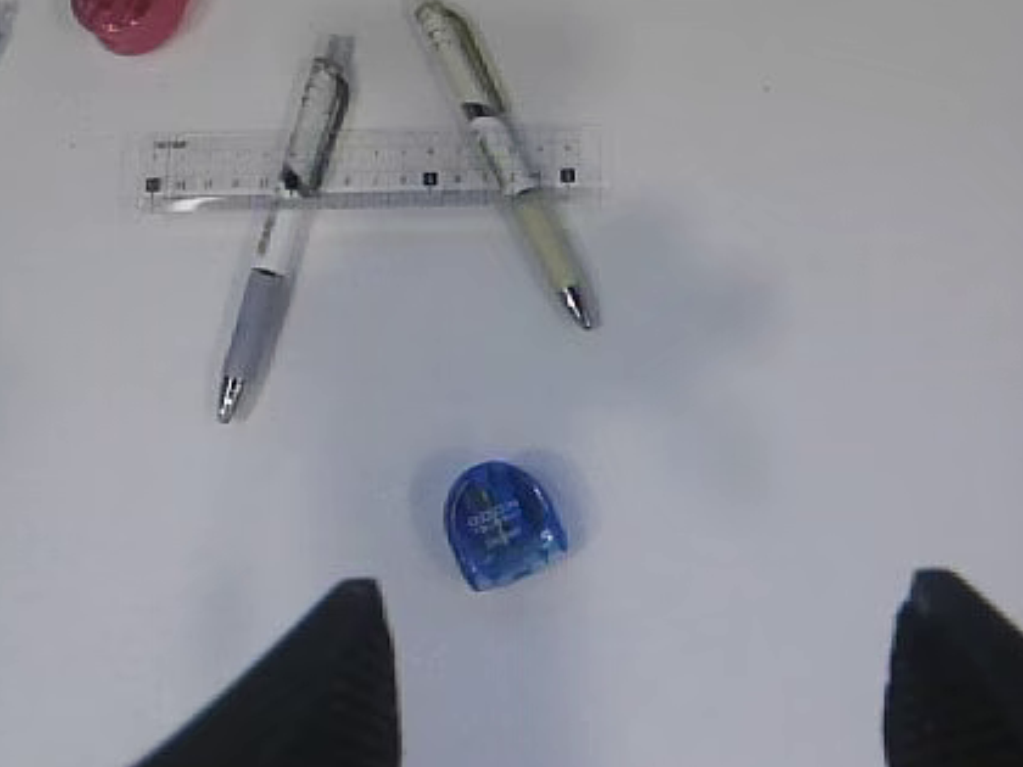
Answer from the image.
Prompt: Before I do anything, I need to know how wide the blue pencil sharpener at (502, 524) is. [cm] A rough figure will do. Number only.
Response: 4

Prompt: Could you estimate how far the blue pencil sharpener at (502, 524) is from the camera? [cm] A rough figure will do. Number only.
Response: 40

